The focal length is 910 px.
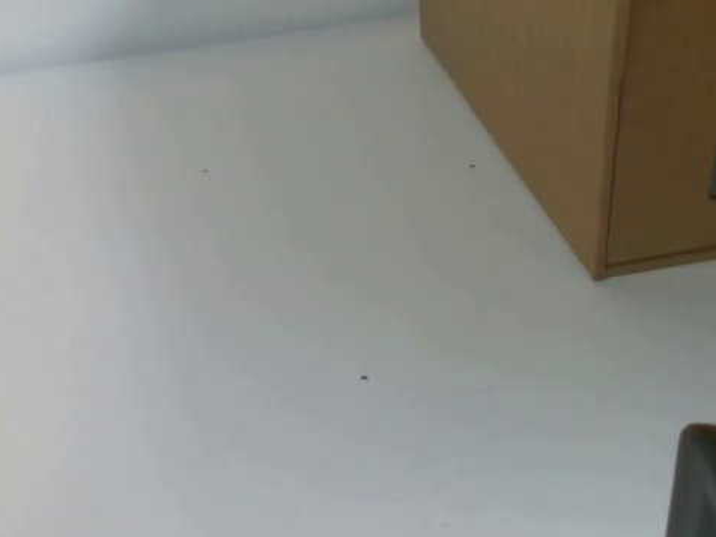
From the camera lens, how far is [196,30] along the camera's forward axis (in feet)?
2.42

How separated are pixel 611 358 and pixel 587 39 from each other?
5.20 inches

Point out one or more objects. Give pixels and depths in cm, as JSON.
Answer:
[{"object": "box", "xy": [524, 63], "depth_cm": 46.8}]

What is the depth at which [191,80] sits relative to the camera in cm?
69.1

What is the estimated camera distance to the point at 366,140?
574 mm

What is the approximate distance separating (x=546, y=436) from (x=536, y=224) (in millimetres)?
155

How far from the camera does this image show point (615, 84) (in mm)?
365

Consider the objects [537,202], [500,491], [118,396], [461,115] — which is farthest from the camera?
[461,115]

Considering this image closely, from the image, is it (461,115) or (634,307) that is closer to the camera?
(634,307)

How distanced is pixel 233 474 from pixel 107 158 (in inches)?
12.13

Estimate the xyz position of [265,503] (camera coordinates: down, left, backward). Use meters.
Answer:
(0.084, 0.033, -0.327)

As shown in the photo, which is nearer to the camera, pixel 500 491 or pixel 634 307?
pixel 500 491

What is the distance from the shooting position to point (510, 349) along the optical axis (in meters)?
0.38

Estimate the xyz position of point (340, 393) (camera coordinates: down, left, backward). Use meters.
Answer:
(0.051, 0.007, -0.373)

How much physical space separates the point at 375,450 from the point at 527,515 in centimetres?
6.4

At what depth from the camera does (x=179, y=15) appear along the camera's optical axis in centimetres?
72.9

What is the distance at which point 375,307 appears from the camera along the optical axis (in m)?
0.42

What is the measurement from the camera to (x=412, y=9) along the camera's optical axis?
76.3cm
